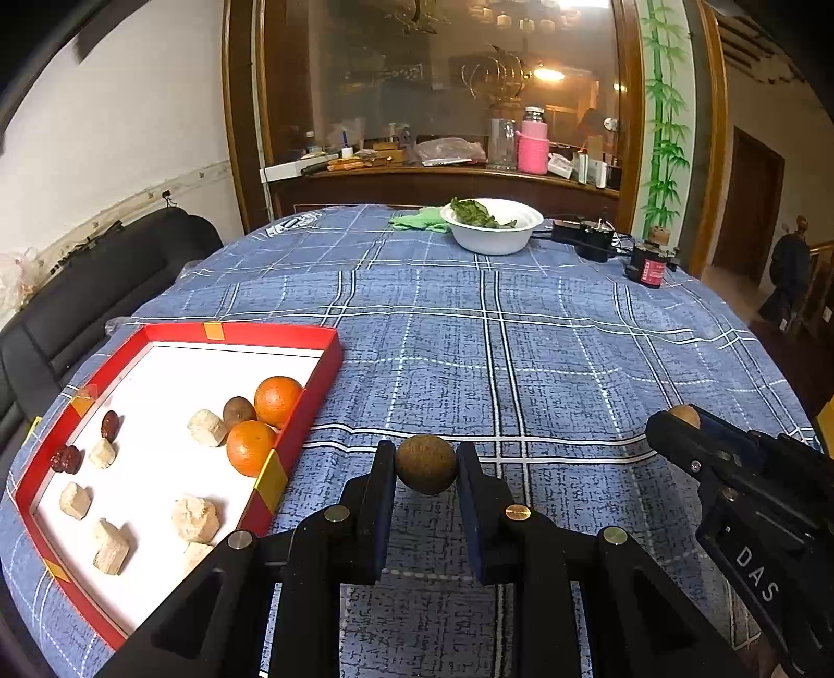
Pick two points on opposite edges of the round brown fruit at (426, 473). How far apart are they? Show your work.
Physical size ≈ 2.2 cm
Endpoints: (426, 434), (426, 495)
Apparent size = 495 - 434 = 61 px
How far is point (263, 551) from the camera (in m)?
0.066
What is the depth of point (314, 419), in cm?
20.5
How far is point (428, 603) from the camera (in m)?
0.117
